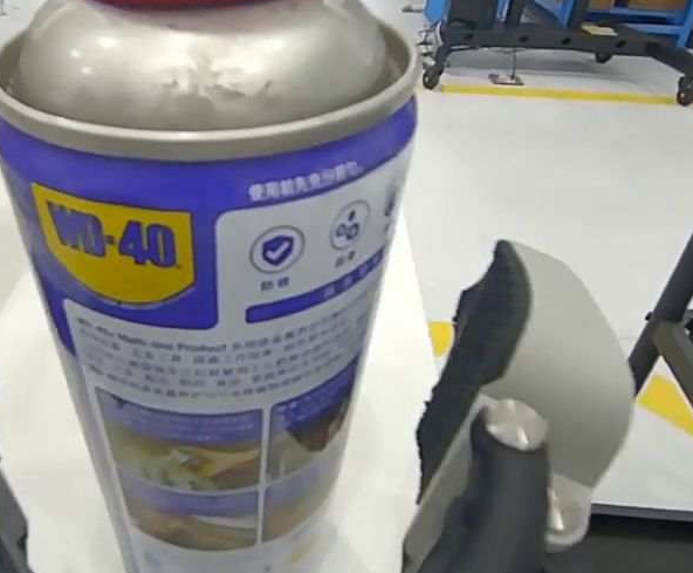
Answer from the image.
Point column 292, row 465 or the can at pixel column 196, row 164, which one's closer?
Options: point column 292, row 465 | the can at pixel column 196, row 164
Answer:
the can at pixel column 196, row 164
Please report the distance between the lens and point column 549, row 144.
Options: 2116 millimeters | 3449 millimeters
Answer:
2116 millimeters
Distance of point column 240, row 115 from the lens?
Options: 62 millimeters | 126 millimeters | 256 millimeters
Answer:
62 millimeters
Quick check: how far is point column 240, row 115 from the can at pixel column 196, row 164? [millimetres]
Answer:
8 millimeters
